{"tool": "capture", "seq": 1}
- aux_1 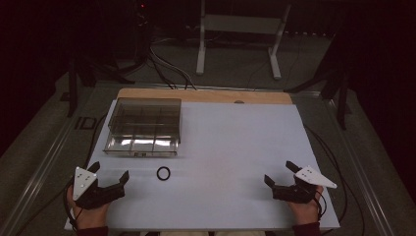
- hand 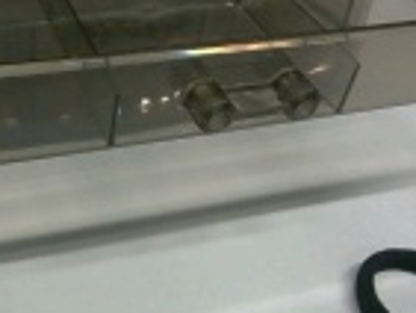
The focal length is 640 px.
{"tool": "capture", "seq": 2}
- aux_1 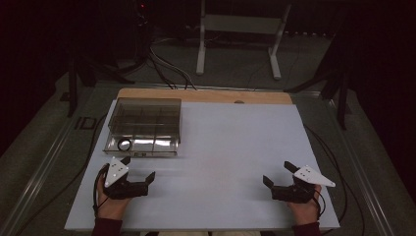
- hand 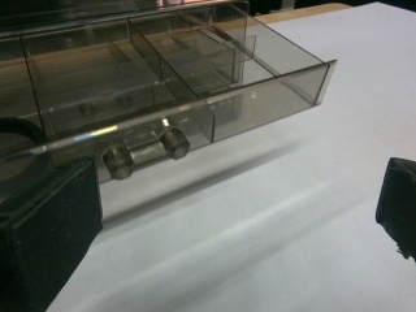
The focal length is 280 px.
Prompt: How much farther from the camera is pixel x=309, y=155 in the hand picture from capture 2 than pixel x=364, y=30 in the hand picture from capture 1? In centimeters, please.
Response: 5.4 cm.

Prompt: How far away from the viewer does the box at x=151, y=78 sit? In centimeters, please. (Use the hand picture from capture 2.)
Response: Roughly 17.8 cm.

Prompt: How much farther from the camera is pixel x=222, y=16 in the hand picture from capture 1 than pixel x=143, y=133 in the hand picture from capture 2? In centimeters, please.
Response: 11.7 cm.

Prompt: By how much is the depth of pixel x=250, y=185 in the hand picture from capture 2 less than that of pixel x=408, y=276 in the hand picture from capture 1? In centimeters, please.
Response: 3.6 cm.

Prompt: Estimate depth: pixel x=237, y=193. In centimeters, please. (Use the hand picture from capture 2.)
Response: Roughly 20.5 cm.

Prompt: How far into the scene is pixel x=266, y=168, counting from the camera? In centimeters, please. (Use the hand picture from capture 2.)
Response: Roughly 22.3 cm.

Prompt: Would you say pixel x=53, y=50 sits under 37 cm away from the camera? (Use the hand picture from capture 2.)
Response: Yes.

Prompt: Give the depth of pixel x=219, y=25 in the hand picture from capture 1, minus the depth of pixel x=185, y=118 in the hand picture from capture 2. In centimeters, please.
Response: 10.9 cm.

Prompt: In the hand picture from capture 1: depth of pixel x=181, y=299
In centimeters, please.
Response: Roughly 21.8 cm.

